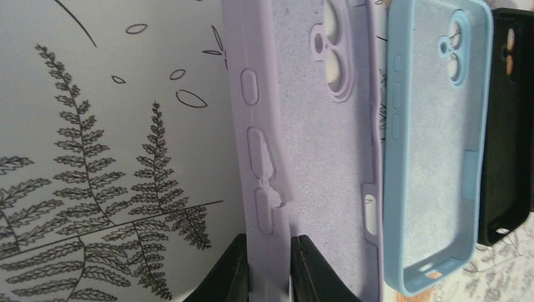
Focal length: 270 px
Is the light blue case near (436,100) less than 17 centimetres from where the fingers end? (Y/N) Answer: Y.
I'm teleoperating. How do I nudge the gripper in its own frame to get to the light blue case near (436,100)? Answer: Right 9.0 centimetres, up 3.3 centimetres, forward 7.5 centimetres.
